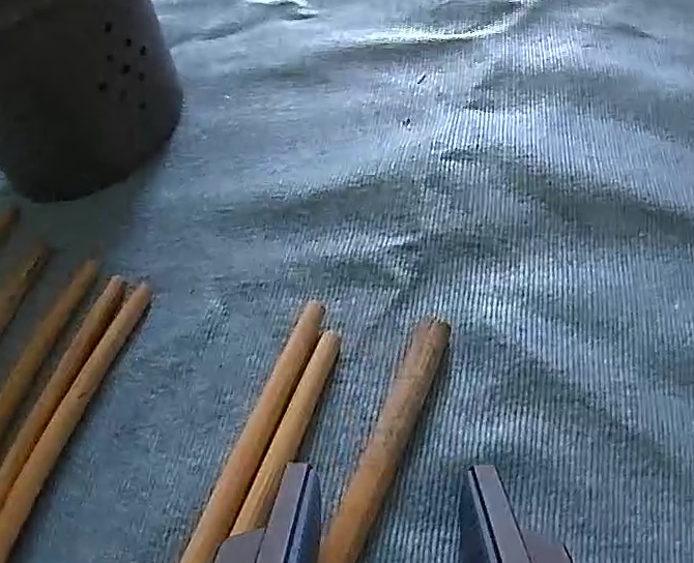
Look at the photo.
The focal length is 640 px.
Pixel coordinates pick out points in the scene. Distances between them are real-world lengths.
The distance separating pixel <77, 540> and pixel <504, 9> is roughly 24 centimetres.
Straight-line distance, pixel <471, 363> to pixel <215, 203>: 9 centimetres.
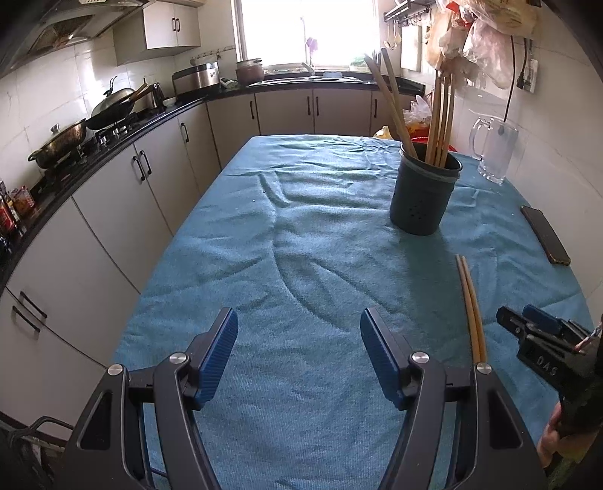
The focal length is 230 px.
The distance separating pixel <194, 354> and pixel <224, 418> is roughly 11 centimetres.
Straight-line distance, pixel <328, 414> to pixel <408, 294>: 14 centimetres.
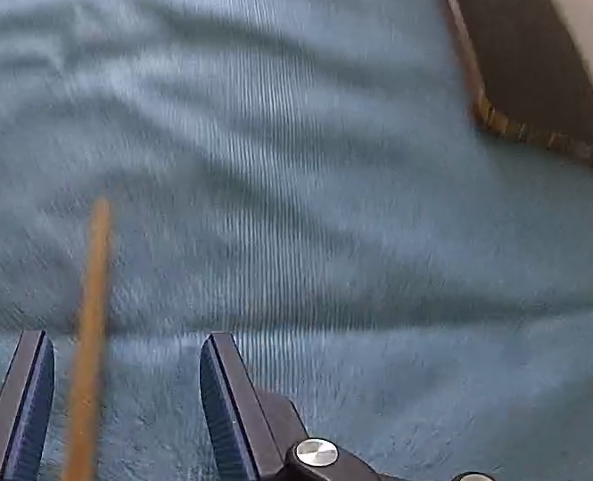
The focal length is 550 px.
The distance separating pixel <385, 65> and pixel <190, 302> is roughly 13 centimetres.
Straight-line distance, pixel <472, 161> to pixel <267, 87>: 8 centimetres.
